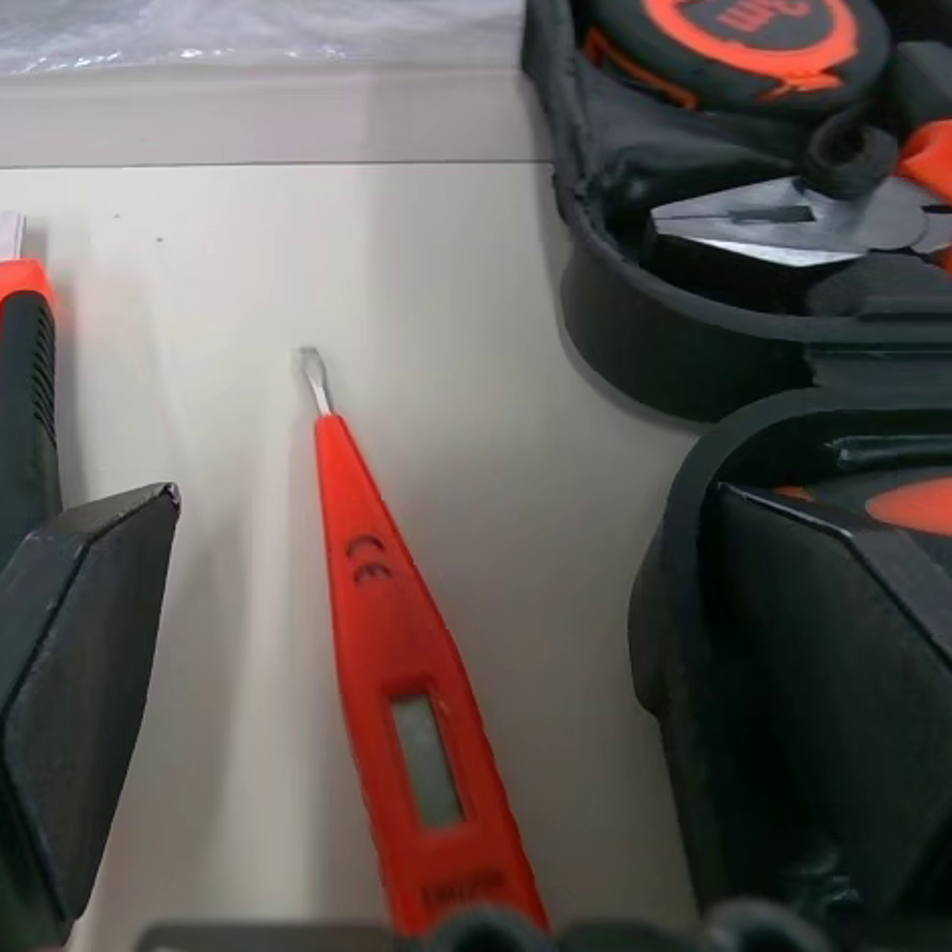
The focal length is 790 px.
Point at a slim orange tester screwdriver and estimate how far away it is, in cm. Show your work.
Location: (394, 680)
Endpoints: (335, 668), (448, 631)
Size in pixels = √((448 - 335)² + (668 - 631)²) = 119 px
Actual size ≈ 1.6 cm
Distance = focal length × actual size / size in pixels = 790 × 1.6 / 119 = 10.6 cm
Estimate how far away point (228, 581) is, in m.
0.13
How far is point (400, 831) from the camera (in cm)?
9.6
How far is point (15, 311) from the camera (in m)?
0.14
